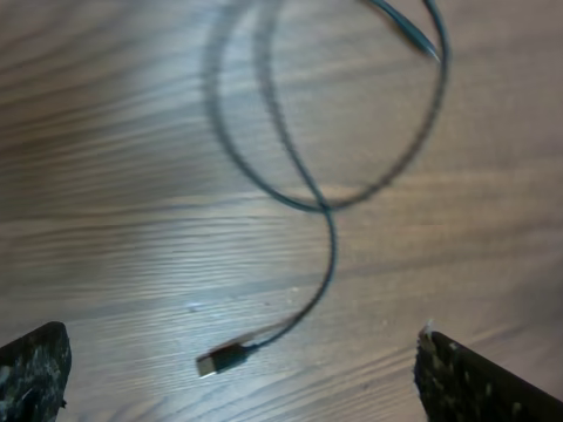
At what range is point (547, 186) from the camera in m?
0.362

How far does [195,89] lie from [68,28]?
0.077 m

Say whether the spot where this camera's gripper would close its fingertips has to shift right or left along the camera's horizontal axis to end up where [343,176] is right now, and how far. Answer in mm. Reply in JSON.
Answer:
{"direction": "right", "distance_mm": 54}

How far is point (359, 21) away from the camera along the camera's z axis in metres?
0.259

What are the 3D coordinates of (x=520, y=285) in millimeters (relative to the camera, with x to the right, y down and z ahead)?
(233, 73, 392)

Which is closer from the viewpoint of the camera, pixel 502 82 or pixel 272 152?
pixel 272 152

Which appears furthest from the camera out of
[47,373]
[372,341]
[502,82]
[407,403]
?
[407,403]

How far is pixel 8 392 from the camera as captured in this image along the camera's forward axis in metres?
0.067

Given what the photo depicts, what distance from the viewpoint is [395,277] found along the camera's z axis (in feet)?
1.106

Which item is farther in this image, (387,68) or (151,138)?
(387,68)

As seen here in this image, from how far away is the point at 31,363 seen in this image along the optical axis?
0.074 m

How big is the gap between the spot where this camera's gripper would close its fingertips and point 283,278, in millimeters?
206

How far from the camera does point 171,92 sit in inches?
9.11

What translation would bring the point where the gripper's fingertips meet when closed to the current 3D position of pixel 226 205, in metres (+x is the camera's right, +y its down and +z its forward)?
(-0.029, -0.038, 0.171)

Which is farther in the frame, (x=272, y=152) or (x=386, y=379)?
(x=386, y=379)

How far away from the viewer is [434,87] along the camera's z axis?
292mm

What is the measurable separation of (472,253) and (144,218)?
0.940 feet

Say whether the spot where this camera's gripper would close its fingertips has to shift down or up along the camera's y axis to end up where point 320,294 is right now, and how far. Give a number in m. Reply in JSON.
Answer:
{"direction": "down", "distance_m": 0.035}

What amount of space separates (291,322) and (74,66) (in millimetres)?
241

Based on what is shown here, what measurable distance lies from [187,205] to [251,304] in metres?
0.096

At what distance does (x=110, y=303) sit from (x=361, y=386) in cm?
24.4

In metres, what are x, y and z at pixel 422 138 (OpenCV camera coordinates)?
(0.108, -0.056, 0.303)

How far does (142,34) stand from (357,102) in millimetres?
149

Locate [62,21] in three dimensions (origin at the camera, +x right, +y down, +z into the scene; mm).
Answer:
(-122, -106, 201)

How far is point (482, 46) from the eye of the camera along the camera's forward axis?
0.296 metres

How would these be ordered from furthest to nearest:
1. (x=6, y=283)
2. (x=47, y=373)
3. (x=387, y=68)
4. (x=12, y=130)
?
(x=387, y=68) → (x=6, y=283) → (x=12, y=130) → (x=47, y=373)

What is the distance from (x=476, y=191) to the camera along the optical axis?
33.7 cm
